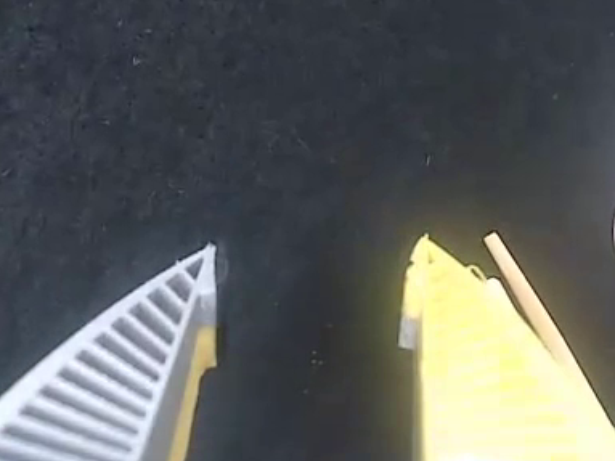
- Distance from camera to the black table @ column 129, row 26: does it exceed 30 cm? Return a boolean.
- False
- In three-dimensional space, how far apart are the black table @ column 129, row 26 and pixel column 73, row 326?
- 7.6 cm
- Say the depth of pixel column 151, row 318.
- 11.3 cm
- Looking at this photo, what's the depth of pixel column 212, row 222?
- 18.3 cm
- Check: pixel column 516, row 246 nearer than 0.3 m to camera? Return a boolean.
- True
